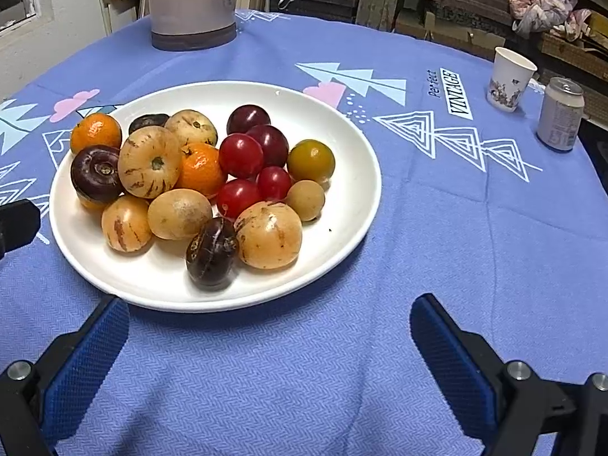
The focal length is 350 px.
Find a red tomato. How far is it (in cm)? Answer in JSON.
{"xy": [240, 155], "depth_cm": 23.7}
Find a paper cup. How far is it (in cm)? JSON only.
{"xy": [512, 72], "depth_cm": 37.7}
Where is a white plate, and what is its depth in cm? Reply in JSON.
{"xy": [153, 279], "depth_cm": 21.0}
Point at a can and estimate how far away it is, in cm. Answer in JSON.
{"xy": [552, 115], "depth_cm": 33.2}
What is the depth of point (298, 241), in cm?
20.5
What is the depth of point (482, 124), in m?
0.381
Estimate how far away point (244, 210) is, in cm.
22.8
